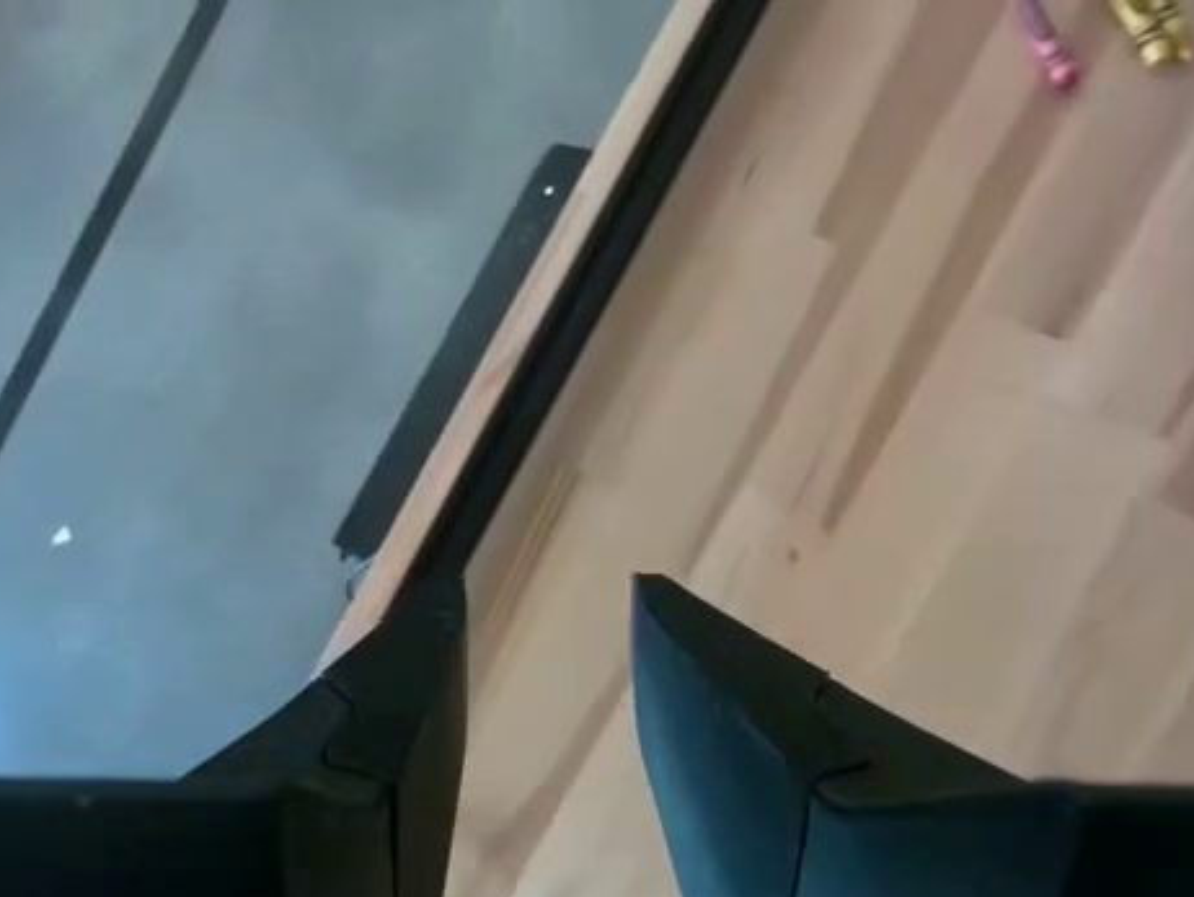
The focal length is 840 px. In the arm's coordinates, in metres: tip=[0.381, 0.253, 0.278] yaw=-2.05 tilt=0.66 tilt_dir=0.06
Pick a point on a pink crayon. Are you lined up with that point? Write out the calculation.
Pink crayon: at (1047, 47)
Going straight down, the gripper lands at: (748, 637)
Gap right in the picture ≈ 0.141 m
Gap up in the picture ≈ 0.247 m
Picture right, in the arm's axes = (cos(yaw), sin(yaw)) = (cos(-2.05), sin(-2.05)) = (-0.461, -0.887)
Picture up, in the arm's axes = (-sin(yaw), cos(yaw)) = (0.887, -0.461)
Move = gap right × picture right + gap up × picture up = 0.141 × (-0.461, -0.887) + 0.247 × (0.887, -0.461) = (0.154, -0.239) m
Target = tip + move = (0.381, 0.253) + (0.154, -0.239) = (0.535, 0.014) m
Length of the move = √(0.154² + (-0.239)²) = 0.284 m
Lined up (within 0.02 m)? 0.284 ≥ 0.02, so no
